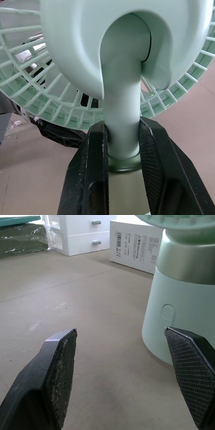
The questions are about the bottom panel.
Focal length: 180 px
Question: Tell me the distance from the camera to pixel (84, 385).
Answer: approx. 13.8cm

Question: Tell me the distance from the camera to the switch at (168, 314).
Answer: approx. 13.5cm

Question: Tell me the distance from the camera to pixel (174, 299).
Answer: approx. 12.8cm

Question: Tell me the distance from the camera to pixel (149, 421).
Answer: approx. 11.5cm

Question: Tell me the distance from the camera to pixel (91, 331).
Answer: approx. 19.5cm

